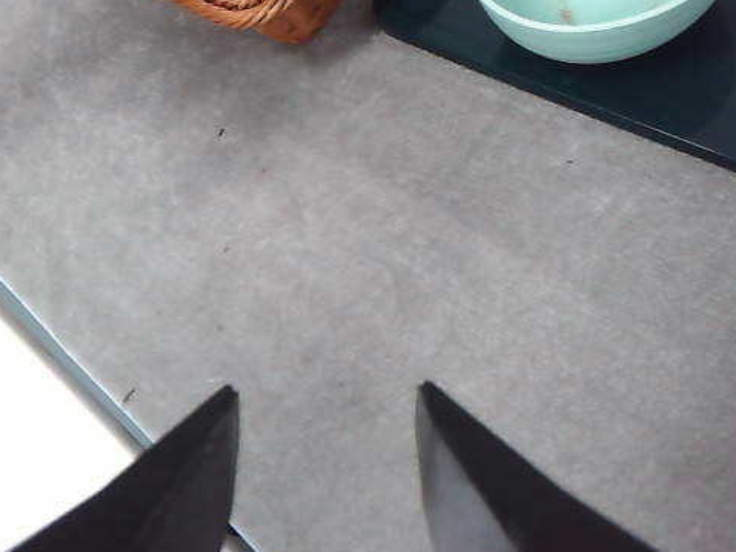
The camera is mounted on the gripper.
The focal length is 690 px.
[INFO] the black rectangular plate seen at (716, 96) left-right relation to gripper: Right.
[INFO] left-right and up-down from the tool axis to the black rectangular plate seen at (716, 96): 170 millimetres to the right, 21 millimetres up.
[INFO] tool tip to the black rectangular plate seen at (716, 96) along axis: 201 millimetres.
